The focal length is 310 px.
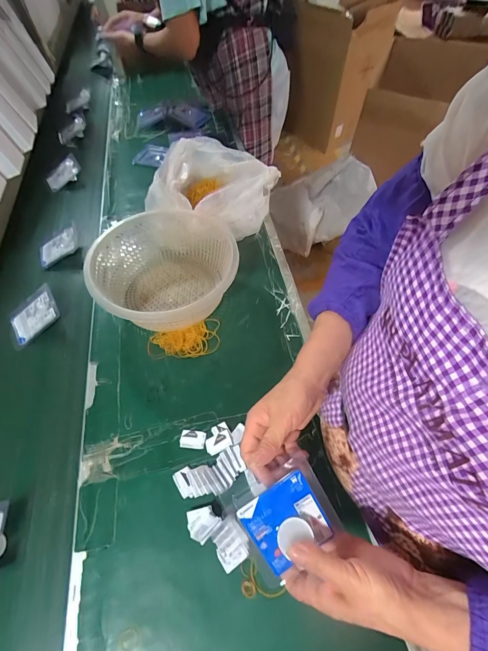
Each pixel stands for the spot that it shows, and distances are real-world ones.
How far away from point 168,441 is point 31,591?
0.26 metres

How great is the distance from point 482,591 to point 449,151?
36.2 centimetres

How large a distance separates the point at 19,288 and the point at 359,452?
2.995 ft

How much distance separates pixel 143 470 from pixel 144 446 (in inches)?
1.42

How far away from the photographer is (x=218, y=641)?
374 mm

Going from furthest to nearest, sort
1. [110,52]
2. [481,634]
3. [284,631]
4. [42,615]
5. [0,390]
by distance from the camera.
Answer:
[110,52] → [0,390] → [42,615] → [284,631] → [481,634]

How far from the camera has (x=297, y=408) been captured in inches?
12.80

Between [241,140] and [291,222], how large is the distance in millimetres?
568

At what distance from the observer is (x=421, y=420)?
235mm

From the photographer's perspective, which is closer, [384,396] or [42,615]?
[384,396]

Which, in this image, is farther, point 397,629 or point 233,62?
point 233,62

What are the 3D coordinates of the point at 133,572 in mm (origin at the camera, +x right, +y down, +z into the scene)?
(-142, 318, 401)

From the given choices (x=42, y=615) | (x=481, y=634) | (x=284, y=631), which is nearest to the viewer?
(x=481, y=634)

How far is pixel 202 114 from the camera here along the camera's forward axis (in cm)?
111.8

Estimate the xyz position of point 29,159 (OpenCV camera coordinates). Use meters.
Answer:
(-0.589, -0.455, 0.853)

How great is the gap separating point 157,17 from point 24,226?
65.0cm

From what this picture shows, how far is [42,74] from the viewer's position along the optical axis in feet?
3.46

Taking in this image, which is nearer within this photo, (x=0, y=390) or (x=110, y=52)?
(x=0, y=390)

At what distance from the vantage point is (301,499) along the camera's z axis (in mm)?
315

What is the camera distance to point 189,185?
80.0cm

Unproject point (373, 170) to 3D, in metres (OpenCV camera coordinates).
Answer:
(0.552, -0.658, 1.322)

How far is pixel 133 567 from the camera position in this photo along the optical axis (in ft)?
1.32

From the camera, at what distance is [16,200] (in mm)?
782
